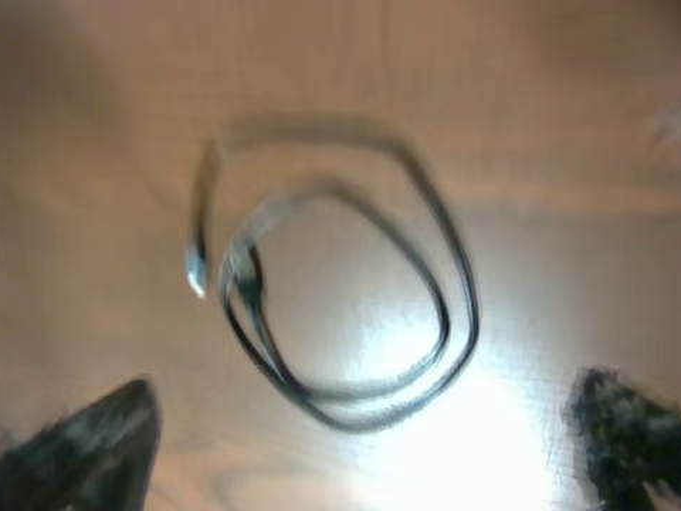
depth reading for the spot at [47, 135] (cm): 37.5
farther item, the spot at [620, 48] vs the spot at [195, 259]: spot at [195, 259]
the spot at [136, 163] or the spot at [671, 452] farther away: spot at [136, 163]
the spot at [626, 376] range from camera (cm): 22.5
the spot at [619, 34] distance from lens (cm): 20.2
